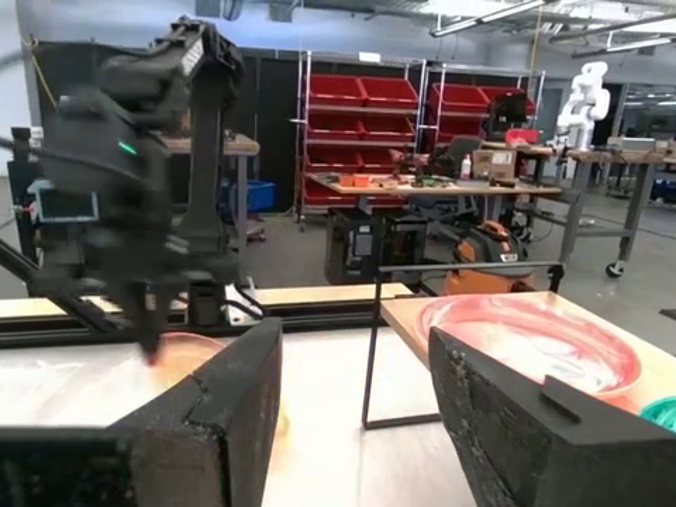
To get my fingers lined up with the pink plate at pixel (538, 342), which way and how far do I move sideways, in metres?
right 0.174 m
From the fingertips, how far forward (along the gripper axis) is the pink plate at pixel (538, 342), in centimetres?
about 21.6 cm
